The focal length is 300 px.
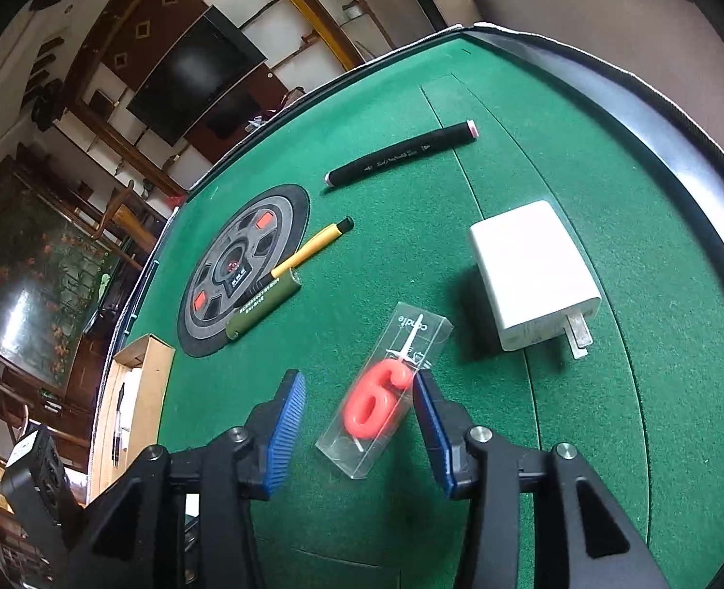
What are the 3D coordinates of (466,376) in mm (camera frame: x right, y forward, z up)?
(48, 127, -37)

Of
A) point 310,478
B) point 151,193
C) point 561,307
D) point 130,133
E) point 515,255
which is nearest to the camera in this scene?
point 561,307

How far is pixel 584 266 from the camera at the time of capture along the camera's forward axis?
9.2cm

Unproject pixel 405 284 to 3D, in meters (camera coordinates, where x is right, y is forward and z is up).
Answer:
(0.025, 0.173, 0.006)

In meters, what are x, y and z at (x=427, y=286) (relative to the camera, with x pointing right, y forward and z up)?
(0.037, 0.164, 0.004)

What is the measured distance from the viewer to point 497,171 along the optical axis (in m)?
0.176

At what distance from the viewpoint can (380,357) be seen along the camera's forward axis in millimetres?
155

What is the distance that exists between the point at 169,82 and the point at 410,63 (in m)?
2.429

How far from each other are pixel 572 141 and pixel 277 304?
25.5 centimetres

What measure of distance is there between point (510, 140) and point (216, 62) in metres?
2.464

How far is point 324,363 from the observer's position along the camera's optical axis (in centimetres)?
17.5

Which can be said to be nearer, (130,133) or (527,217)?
(527,217)

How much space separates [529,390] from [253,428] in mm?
108

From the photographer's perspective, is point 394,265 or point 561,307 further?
point 394,265

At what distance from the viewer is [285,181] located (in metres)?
0.353

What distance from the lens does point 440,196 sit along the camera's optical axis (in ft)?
0.634

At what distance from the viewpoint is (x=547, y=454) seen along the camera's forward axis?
0.067 m

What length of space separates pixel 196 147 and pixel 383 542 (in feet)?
10.093

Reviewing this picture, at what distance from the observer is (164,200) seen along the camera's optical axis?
256.2cm

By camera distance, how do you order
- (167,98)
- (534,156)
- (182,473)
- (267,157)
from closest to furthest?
1. (182,473)
2. (534,156)
3. (267,157)
4. (167,98)

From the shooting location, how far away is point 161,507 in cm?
4.5

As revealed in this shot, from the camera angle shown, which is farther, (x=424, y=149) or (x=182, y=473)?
(x=424, y=149)

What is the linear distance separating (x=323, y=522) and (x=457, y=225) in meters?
0.186
